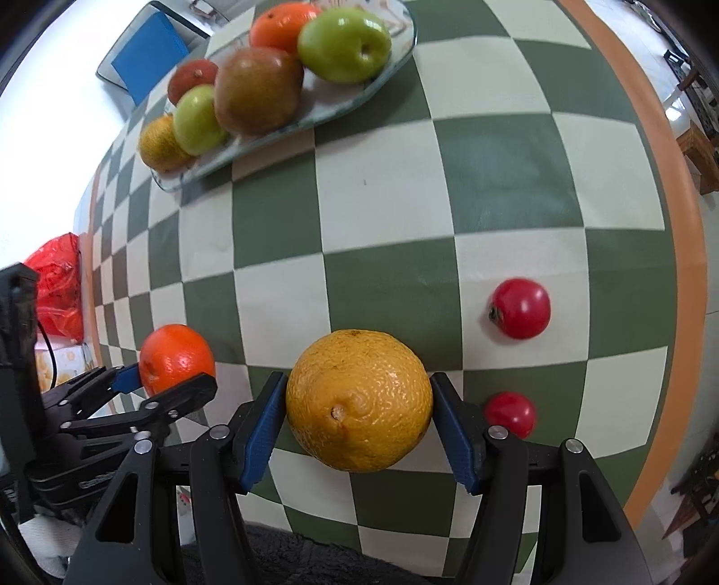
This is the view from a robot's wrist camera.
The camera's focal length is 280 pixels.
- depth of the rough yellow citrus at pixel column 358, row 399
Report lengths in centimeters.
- The depth is 7.8cm.
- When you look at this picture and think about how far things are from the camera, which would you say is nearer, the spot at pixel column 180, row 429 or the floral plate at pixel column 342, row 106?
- The floral plate at pixel column 342, row 106 is the nearer one.
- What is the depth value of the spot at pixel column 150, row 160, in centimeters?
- Roughly 16.7cm from the viewpoint.
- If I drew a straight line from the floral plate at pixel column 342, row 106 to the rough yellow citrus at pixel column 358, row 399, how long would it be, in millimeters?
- I'd say 148mm.
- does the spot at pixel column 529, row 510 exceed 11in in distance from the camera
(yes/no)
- no
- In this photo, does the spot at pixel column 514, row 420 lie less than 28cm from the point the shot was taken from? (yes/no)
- yes
